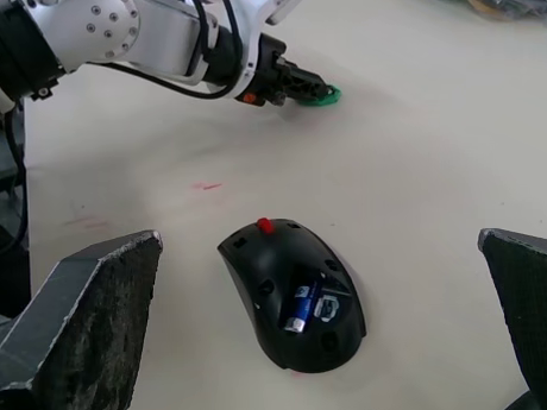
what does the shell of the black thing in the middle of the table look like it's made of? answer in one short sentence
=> it looks like it's made of plastic.
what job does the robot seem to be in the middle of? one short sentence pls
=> it seems to be putting a battery into a computer mouse or taking it out.
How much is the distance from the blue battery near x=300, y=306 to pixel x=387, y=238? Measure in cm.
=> 9.6 cm
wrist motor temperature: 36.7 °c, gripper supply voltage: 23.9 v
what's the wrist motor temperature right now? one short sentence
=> the wrist motor is at 36.7 °c.
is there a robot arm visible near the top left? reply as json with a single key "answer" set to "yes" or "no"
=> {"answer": "yes"}
